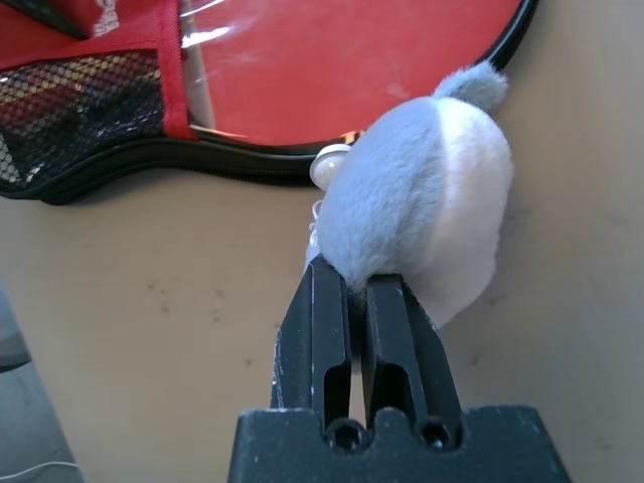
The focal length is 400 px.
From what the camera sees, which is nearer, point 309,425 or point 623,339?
point 309,425

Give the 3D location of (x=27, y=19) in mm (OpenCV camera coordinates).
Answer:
(-147, -113, 200)

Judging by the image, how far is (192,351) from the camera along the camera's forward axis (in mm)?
201

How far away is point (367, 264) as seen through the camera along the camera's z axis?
0.102 m

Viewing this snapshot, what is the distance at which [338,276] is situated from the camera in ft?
0.344

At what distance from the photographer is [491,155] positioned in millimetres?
109

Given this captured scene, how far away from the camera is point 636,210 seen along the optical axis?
16.6 cm

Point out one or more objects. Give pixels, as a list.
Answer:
- pale ring (327, 166)

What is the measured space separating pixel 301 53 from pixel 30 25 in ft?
0.465

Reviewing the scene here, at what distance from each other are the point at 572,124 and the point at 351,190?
0.129 meters

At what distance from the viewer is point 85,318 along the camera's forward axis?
0.701 ft

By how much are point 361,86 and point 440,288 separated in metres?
0.106

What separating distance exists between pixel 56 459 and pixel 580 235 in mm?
278

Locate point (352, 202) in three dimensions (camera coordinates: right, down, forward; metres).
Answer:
(0.010, -0.010, 0.106)

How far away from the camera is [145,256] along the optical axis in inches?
8.25

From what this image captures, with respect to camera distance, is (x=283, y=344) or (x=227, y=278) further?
(x=227, y=278)

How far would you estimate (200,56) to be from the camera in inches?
7.50

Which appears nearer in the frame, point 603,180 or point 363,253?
point 363,253
